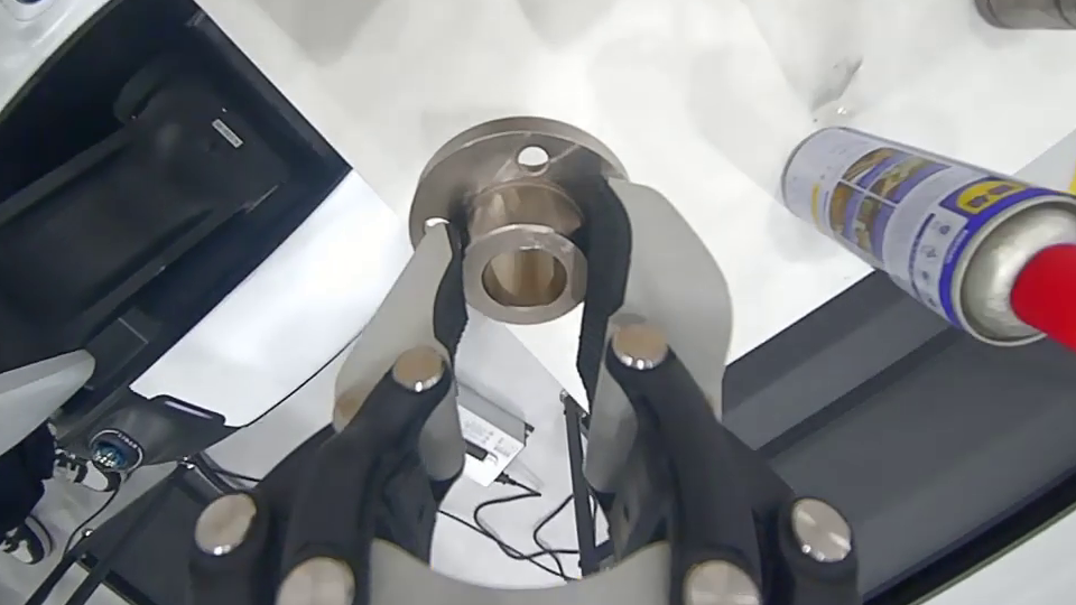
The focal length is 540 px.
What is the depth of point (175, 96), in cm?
63.3
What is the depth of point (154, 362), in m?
0.65
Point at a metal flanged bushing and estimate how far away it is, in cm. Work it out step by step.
Pixel: (511, 180)
Edges: (478, 310), (541, 119)
Size in pixels = √((541 − 478)² + (310 − 119)²) = 201 px
True size ≈ 4.8 cm
Depth = focal length × true size ÷ size in pixels = 540 × 4.8 ÷ 201 = 12.9 cm
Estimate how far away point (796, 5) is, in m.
0.31
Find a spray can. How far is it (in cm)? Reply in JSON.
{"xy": [1010, 259], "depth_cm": 19.3}
